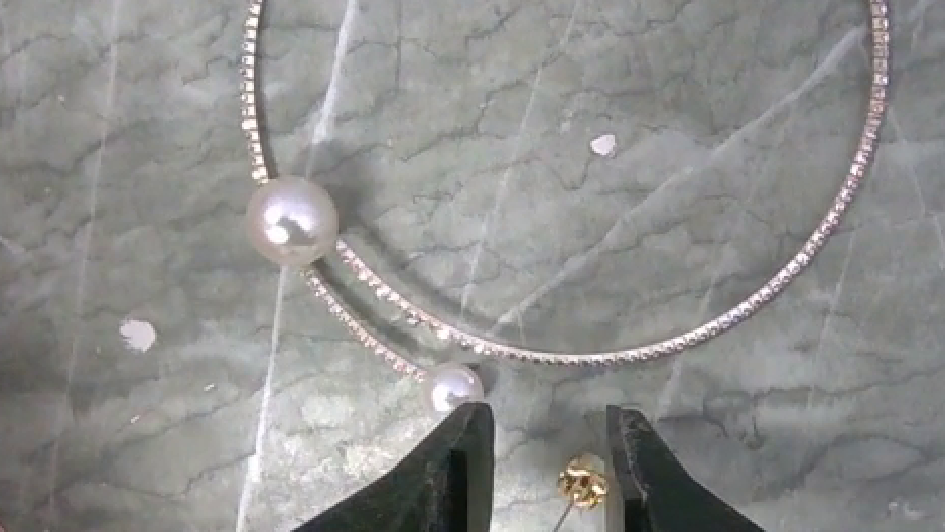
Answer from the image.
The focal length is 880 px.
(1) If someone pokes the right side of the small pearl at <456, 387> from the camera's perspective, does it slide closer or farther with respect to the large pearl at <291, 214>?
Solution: closer
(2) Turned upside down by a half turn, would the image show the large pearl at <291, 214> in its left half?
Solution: no
